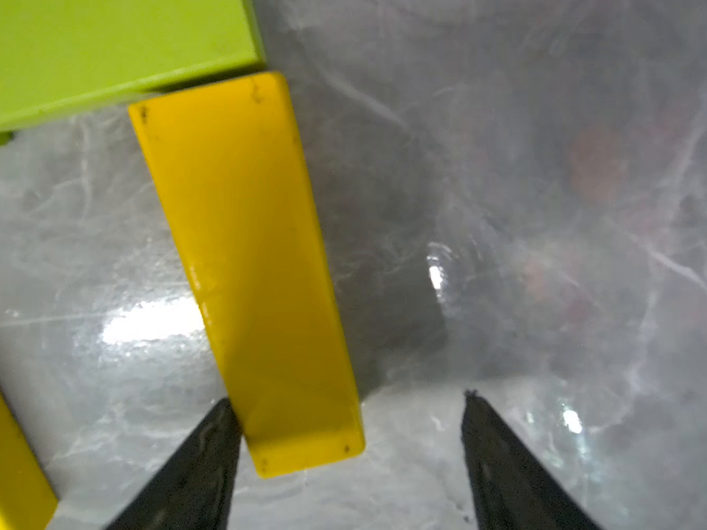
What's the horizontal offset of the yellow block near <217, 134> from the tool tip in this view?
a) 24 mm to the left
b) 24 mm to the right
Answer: a
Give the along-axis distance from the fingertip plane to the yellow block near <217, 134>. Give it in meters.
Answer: 0.006 m
